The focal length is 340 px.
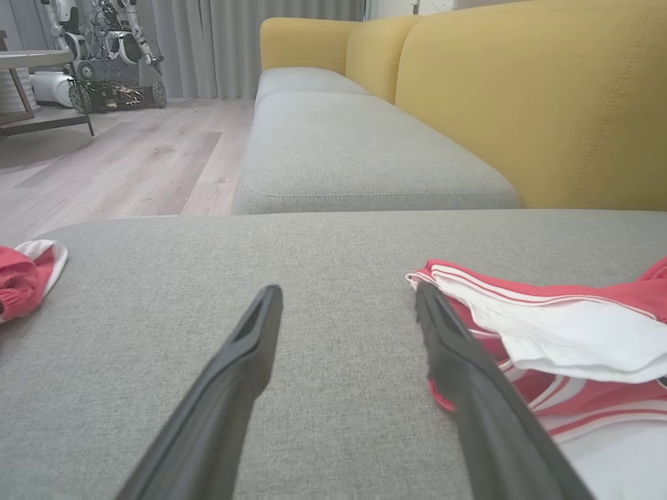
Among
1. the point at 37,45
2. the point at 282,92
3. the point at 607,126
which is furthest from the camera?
the point at 37,45

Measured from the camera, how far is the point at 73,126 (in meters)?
2.272

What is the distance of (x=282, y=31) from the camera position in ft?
8.308

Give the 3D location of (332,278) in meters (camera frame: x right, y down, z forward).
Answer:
(-0.001, 0.025, 0.300)

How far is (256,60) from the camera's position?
11.018 feet

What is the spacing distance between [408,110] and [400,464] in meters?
1.399

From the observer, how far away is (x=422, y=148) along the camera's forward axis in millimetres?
744

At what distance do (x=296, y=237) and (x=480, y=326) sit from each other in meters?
0.225

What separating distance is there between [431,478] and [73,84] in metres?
3.464

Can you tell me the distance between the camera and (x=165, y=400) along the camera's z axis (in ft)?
0.653

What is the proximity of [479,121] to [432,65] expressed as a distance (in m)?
0.401

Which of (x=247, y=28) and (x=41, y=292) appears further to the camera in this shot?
(x=247, y=28)

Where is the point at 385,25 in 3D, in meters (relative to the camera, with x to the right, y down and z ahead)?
(0.255, -1.088, 1.657)

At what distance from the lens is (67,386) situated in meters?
0.207

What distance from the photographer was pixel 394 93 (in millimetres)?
1574

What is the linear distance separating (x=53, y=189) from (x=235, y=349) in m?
1.755

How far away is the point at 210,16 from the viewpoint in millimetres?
3128

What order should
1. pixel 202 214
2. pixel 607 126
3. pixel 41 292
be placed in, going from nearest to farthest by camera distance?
pixel 41 292 → pixel 607 126 → pixel 202 214

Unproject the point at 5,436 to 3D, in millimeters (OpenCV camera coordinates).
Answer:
(-182, 103, 180)

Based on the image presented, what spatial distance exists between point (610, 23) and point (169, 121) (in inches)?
102.72

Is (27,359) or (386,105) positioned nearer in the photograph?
(27,359)

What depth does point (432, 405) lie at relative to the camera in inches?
7.74

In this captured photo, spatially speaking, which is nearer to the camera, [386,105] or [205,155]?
[386,105]
